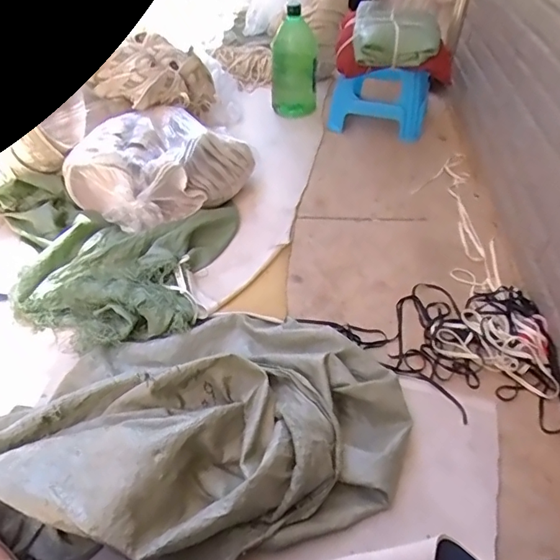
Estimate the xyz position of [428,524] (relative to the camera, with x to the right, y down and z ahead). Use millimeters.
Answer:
(227, 373, 739)

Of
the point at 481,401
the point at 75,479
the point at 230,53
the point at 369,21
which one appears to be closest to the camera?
the point at 75,479

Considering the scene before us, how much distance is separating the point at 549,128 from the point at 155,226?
935 mm

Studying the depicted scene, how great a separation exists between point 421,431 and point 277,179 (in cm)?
88.1

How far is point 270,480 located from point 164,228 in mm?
738

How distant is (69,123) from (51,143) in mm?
140

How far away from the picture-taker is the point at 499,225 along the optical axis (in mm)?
1301

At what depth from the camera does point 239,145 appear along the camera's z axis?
1.39 meters

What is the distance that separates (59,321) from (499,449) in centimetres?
88.8

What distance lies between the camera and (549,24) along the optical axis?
1131 millimetres

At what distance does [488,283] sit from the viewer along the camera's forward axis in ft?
3.66

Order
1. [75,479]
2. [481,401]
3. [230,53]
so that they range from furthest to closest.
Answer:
[230,53] > [481,401] > [75,479]

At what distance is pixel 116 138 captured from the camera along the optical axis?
128.6 cm

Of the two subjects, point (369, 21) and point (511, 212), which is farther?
point (369, 21)

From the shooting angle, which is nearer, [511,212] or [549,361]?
[549,361]

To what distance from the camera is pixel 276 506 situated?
68.5 centimetres

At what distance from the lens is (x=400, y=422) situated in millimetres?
816

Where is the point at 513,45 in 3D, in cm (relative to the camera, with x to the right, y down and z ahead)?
(63.6, -63.8, 131.9)

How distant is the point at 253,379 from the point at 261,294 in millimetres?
302

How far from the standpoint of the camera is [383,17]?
1.59 metres

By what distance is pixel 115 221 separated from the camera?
1.23 m

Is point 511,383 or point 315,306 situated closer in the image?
point 511,383

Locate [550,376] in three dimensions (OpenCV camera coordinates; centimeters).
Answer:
(51.2, 18.3, 91.7)
